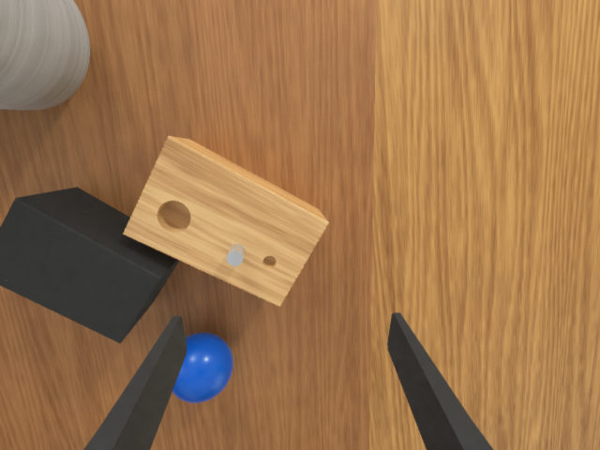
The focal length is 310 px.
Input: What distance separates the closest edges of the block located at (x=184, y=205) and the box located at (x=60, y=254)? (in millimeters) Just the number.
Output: 7
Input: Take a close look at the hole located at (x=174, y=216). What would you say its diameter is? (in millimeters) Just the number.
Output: 16
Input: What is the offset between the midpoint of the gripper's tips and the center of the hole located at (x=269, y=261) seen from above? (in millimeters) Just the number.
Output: 8
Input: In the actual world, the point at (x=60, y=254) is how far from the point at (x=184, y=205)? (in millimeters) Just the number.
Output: 59
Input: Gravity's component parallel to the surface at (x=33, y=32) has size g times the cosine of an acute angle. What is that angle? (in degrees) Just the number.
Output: 2
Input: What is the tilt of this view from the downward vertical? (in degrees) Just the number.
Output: 14
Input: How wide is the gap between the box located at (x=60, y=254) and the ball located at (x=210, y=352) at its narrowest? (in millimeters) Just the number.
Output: 27
